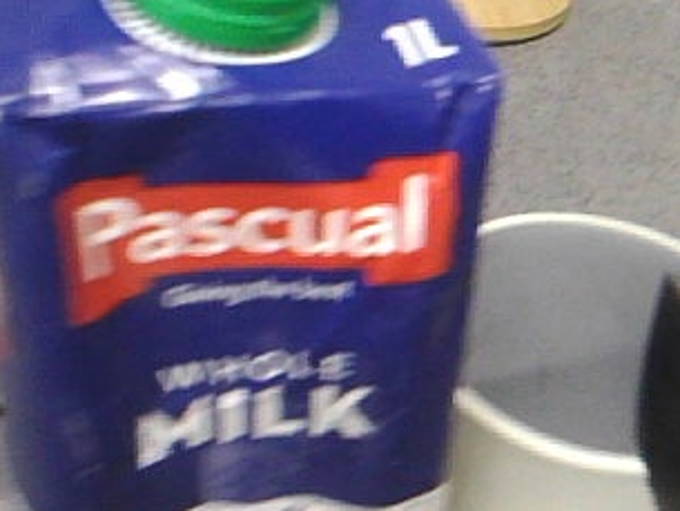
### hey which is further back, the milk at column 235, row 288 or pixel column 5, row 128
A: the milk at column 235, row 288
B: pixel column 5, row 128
A

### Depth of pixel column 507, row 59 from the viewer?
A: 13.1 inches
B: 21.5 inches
B

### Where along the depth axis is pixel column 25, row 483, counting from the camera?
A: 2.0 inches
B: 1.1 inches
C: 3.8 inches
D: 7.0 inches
D

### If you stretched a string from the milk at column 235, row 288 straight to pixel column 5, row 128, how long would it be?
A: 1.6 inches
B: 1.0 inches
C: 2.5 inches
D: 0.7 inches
A

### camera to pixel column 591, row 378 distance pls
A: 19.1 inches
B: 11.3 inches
B

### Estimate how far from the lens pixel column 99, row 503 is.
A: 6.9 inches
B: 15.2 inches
A

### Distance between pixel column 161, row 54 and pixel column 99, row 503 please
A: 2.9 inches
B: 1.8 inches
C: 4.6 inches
A

